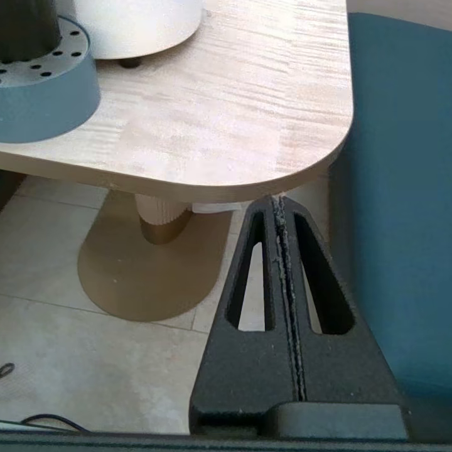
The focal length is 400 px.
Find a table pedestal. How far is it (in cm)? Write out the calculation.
Position in the image: (145, 280)
Edge pixels: (81, 247), (218, 273)
Span in pixels = √((218 − 81)² + (273 − 247)²) = 139 px
Physical span ≈ 39.4 cm
Distance from the camera = focal length × physical span / span in pixels = 400 × 39.4 / 139 = 113.4 cm
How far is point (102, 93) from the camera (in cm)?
36.5
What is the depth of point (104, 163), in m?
0.307
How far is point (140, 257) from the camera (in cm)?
113.5
